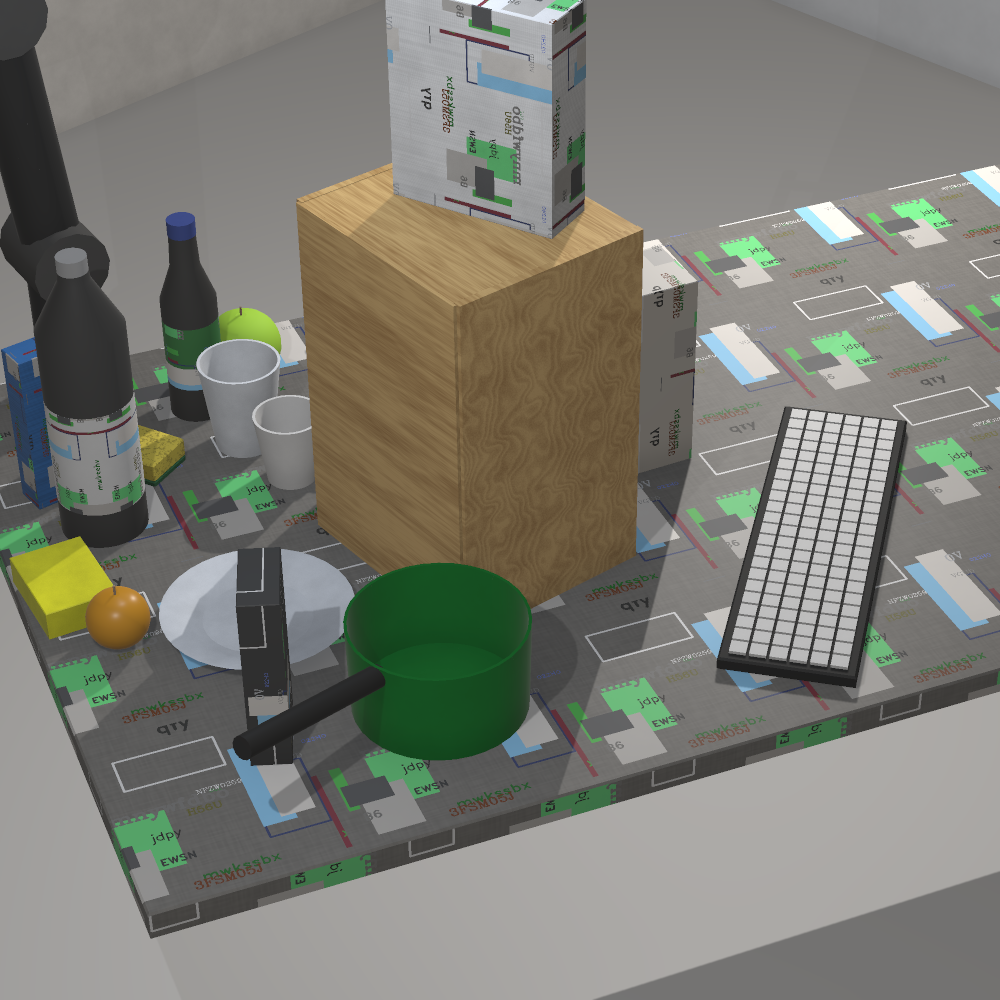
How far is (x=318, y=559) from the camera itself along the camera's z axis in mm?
2462

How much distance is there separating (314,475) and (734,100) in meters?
2.896

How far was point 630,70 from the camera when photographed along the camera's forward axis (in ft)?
17.736

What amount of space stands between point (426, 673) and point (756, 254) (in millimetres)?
854

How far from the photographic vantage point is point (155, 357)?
9.165 ft

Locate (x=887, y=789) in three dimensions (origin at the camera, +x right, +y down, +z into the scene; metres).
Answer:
(0.549, 0.410, 3.554)

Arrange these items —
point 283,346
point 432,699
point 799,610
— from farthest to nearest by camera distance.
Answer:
1. point 283,346
2. point 799,610
3. point 432,699

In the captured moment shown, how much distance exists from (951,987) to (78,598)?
141.2 cm

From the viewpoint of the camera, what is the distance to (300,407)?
2.591m

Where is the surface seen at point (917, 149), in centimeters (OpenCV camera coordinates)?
(84.8, -71.2, 509.9)

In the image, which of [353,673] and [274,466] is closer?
[353,673]

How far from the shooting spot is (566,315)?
225.7 centimetres

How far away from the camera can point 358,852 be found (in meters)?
2.151

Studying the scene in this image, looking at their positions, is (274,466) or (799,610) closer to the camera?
(799,610)

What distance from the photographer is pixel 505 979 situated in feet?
10.725

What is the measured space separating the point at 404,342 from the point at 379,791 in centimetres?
40.2

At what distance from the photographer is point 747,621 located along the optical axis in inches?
93.43

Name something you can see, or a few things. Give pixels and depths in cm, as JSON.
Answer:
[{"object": "bottle", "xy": [186, 318], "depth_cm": 261.3}, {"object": "keyboard", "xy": [815, 548], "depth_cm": 246.5}]
